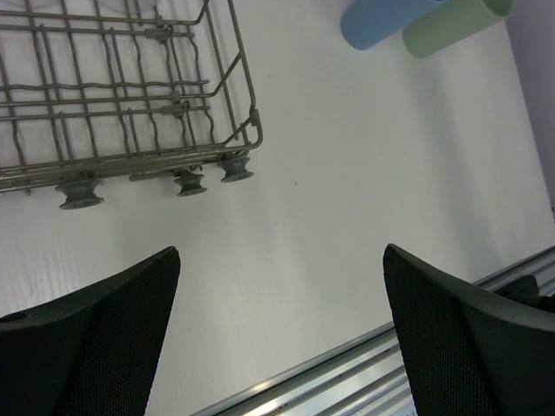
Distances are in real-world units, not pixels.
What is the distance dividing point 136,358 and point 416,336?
0.293 feet

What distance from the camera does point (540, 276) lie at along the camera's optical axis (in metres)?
0.616

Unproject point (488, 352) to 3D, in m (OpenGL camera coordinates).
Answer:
(0.045, -0.031, -0.072)

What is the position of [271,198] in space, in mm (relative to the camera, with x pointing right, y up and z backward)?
(-7, 11, -403)

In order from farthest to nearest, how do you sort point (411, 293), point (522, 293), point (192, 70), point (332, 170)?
point (522, 293) → point (332, 170) → point (192, 70) → point (411, 293)

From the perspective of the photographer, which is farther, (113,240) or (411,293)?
(113,240)

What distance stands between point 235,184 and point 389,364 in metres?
0.307

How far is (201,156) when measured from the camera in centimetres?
28.7

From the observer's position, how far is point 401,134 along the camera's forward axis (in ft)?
1.665

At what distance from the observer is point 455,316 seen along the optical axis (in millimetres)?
86

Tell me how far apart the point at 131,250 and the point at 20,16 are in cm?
23.5

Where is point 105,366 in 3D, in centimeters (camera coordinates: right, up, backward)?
(-4.4, -4.0, -8.7)

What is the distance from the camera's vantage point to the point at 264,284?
38.5cm

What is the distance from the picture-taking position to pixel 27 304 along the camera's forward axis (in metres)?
0.291

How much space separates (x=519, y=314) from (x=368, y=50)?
19.81 inches

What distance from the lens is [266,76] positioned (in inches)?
16.60

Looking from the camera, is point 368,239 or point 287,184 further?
point 368,239

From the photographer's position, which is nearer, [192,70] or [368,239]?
[192,70]

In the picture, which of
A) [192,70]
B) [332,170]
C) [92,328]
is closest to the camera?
[92,328]

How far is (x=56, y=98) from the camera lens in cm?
31.7

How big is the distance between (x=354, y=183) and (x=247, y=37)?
0.741ft

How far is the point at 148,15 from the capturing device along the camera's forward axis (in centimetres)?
36.7

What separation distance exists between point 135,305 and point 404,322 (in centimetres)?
9.1
